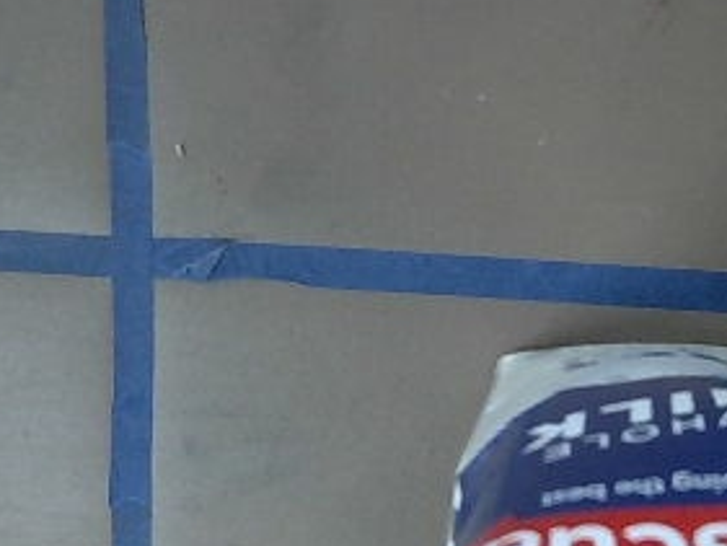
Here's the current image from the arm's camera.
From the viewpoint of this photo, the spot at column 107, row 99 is 29.8 centimetres away.
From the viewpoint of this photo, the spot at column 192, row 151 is 29.7 centimetres away.
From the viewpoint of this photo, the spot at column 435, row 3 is 28.2 centimetres away.
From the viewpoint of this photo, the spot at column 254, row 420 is 30.3 centimetres away.
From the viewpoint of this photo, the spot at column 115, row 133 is 29.9 centimetres away.
